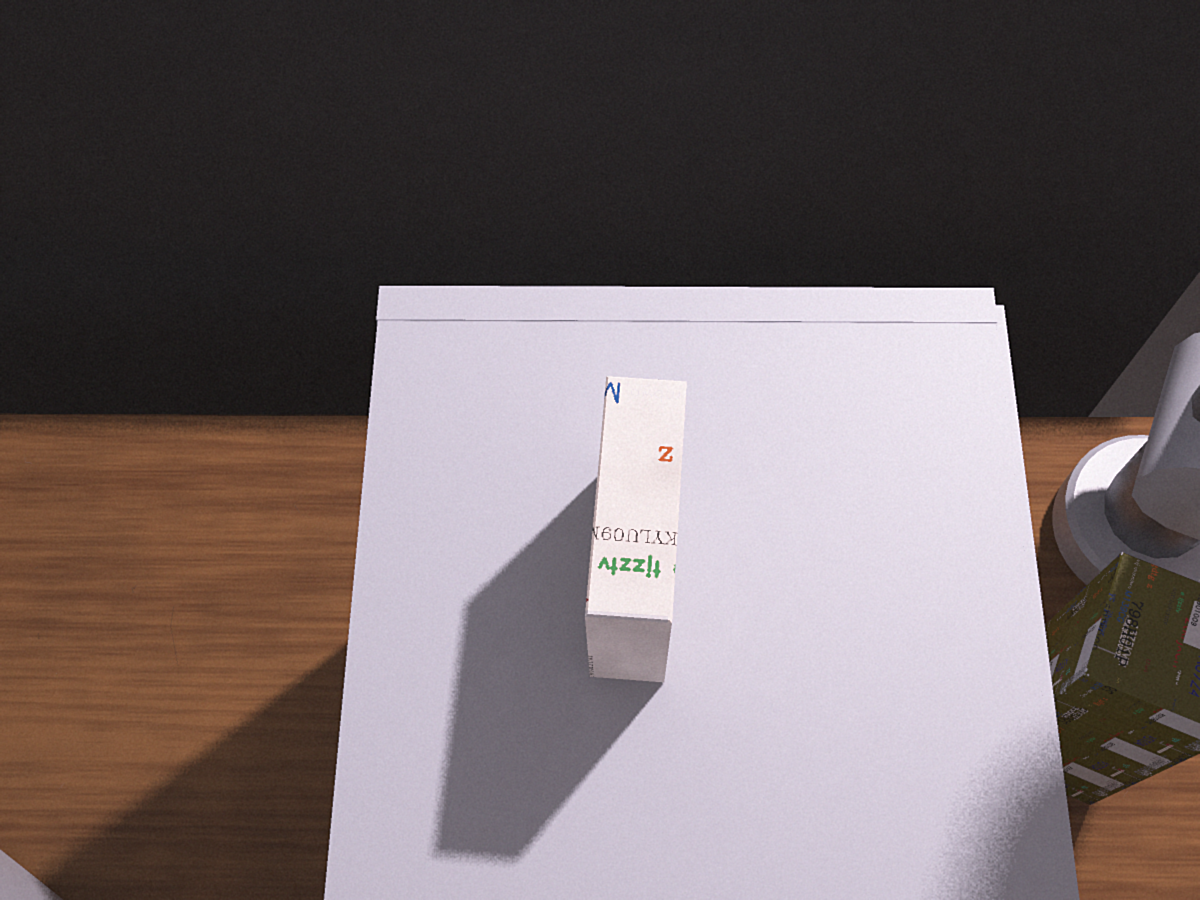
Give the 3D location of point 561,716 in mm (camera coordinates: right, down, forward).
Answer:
(-14, 95, 468)

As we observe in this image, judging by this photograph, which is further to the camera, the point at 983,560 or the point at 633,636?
the point at 983,560

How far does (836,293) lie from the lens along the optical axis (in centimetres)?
53.6

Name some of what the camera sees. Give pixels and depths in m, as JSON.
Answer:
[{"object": "box", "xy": [1126, 677], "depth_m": 0.606}]

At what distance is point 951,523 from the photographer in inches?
19.51

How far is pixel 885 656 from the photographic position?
1.559 feet

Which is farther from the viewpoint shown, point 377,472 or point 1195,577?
point 1195,577

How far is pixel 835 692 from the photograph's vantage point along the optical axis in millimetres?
470

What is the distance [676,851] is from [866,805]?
0.068 m

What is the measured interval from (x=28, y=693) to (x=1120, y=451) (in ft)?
2.299

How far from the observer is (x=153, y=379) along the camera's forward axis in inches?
43.52

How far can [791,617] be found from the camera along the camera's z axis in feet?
1.580

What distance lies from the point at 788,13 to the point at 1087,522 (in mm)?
361

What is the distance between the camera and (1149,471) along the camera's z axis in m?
0.693

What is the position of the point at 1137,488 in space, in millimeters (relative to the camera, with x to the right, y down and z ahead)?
(292, 21, 711)

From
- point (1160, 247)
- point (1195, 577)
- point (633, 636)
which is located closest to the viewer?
point (633, 636)

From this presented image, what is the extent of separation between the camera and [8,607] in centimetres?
83.5
